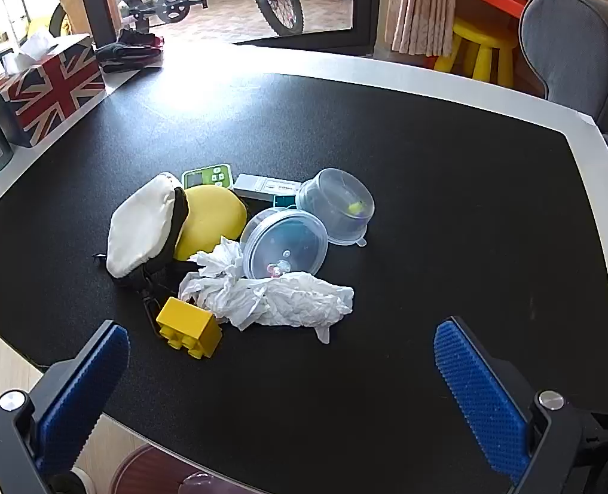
- is the point at (325,26) behind the yellow toy brick seen at (188,326) depth-wise
a) No b) Yes
- b)
- Work out how much farther the point at (412,140) lies from the camera than the point at (544,339) does.
a) 33 cm b) 22 cm c) 14 cm d) 9 cm
- c)
- Estimate the real-world distance between the point at (238,168) and the yellow toy brick seen at (188,326).
a) 61 cm b) 33 cm c) 18 cm
- c)
- how far away is the flag-pattern tissue box seen at (43,93) from the camera in this shot
a) 37 cm b) 61 cm c) 100 cm
- a)
- In terms of distance to the camera, which is greater: the point at (265,104) or the point at (156,62)?
a) the point at (156,62) b) the point at (265,104)
- a)
